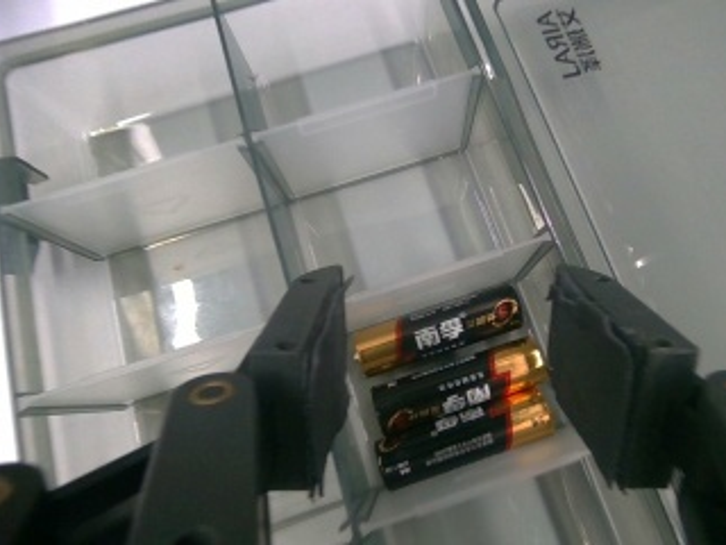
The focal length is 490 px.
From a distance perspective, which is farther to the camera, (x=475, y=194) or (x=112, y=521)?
(x=475, y=194)

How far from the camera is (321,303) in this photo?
3.41 inches

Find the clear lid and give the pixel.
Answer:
(697, 194)

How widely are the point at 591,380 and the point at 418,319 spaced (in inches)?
2.63

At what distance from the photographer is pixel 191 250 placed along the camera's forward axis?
167 mm

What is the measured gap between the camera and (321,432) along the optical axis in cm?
7.9

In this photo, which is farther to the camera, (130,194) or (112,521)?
(130,194)

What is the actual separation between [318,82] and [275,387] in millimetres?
136

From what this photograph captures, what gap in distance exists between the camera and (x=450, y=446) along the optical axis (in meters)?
0.130

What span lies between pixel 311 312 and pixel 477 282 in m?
0.069

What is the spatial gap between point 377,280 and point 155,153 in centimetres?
9.0

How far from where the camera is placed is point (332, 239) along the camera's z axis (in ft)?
0.535

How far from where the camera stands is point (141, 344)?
0.530 feet

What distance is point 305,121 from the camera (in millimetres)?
127

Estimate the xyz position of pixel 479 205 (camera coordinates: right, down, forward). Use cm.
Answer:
(3.9, -2.2, 16.1)

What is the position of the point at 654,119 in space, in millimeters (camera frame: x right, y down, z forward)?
(102, -54, 163)

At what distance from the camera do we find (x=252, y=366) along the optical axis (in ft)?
0.235
